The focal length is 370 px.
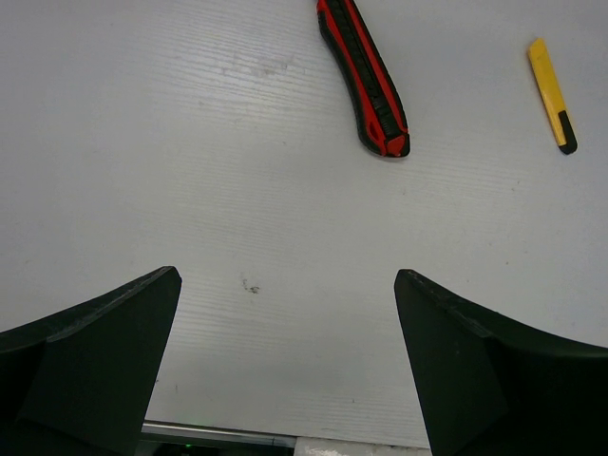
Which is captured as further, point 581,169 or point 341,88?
point 581,169

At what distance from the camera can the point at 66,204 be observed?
310mm

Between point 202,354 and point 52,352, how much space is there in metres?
0.276

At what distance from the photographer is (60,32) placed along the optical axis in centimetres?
29.2

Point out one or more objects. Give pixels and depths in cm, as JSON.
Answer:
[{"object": "yellow knife", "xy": [551, 95], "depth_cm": 31.4}, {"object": "red knife", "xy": [366, 77], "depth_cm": 29.7}, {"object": "counter", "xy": [238, 190], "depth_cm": 31.6}]

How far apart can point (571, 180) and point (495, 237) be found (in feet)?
0.281

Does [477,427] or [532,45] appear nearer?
[477,427]

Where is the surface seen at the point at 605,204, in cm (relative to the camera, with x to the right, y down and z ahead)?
(28.0, -2.7, 33.6)

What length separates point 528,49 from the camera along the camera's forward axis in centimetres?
30.9

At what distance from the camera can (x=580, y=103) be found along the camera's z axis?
1.057 ft

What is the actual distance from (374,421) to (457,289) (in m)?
0.148

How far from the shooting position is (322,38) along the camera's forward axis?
11.95 inches

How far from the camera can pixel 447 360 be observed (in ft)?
0.321

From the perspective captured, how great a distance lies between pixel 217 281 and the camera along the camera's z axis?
12.82 inches

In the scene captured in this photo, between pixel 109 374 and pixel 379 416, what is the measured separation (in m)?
0.316

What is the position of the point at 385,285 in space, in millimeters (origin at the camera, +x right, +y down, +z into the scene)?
(77, 46, 335)

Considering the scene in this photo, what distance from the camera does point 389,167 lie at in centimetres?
32.1

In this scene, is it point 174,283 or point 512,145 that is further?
point 512,145
